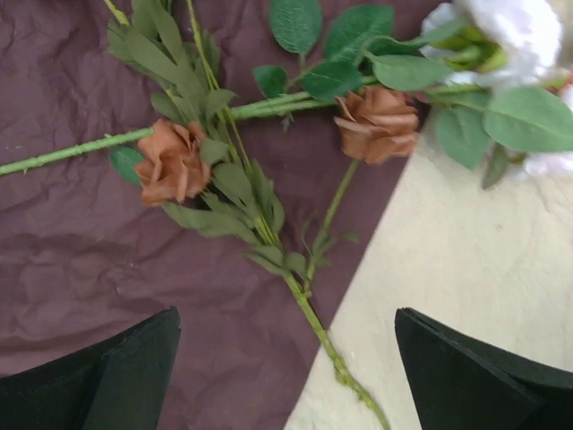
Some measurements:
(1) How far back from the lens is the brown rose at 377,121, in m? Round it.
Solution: 0.20 m
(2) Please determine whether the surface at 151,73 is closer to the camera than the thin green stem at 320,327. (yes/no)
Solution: yes
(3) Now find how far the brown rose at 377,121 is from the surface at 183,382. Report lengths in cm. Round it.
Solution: 22 cm
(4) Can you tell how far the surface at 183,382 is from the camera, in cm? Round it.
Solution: 28 cm
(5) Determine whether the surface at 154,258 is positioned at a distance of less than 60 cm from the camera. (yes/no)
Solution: yes
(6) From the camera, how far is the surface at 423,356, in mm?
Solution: 114 mm
